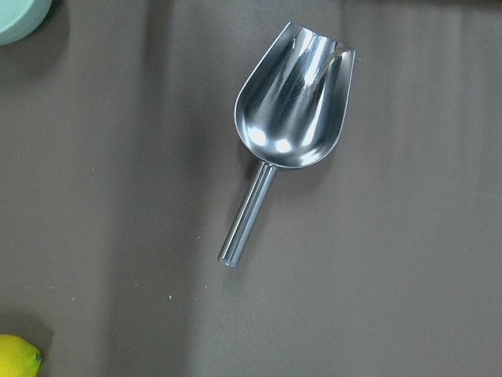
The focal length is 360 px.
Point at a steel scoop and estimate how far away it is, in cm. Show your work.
Location: (290, 109)
Endpoints: (225, 264), (323, 36)
Span in pixels = √((323 - 225)² + (264 - 36)²) = 248 px
Physical span ≈ 23.1 cm
Depth = focal length × physical span / span in pixels = 360 × 23.1 / 248 = 33.5 cm
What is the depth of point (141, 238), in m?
0.365
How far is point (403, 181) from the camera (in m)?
0.363
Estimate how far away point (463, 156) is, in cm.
36.2
